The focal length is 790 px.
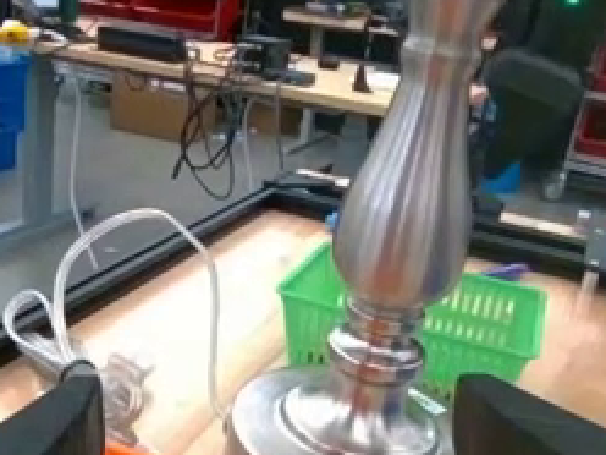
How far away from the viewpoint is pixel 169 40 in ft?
7.096

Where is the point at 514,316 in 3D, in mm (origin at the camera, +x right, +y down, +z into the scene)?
(136, 59, 533)

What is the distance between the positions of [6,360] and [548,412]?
1.323 feet

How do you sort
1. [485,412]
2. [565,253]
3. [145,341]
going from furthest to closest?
[565,253] > [145,341] > [485,412]

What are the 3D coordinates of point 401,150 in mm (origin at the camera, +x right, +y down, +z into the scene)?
(40, -31, 337)

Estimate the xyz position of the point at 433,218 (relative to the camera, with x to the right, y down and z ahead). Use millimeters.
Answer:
(53, -3, 336)

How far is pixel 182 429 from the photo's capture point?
0.418 meters

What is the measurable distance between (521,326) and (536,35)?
0.200 metres

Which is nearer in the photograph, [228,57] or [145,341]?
[145,341]

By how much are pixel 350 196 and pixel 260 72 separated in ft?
6.063

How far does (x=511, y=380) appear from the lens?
1.489 ft

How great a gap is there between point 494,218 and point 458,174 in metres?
0.522

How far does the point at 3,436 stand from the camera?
0.079 m

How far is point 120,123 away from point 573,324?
321.8 centimetres

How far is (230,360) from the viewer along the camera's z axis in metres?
0.498

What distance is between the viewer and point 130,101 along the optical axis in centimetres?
355.9

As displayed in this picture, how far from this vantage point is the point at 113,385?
40.6 centimetres

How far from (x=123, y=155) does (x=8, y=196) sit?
64.3cm

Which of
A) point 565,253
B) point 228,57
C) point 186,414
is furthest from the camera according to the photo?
point 228,57

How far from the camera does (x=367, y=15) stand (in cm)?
443.9

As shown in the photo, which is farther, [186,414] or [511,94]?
[511,94]

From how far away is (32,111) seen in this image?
264.4cm

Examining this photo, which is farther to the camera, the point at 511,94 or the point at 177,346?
the point at 511,94
